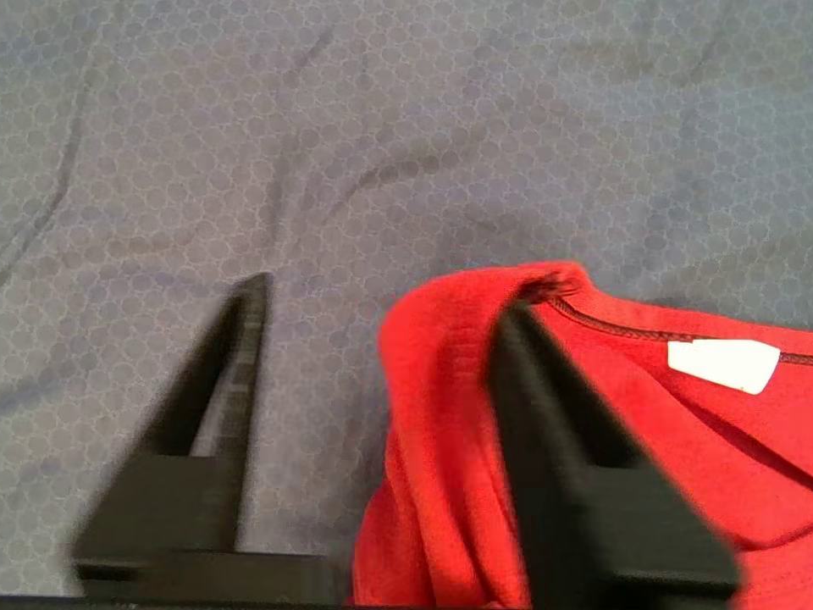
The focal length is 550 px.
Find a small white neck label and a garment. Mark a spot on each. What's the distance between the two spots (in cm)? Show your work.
Small white neck label: at (736, 363), depth ≈ 16.4 cm
Garment: at (762, 454), depth ≈ 16.6 cm
Difference across the image ≈ 3.0 cm
Depth difference = 16.6 − 16.4 = 0.2 cm
Total distance = √(difference across the image² + depth difference²) = √(3.0² + 0.2²) = 3.0 cm
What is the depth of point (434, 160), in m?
0.194
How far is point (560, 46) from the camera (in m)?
0.195
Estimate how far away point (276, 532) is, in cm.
17.8
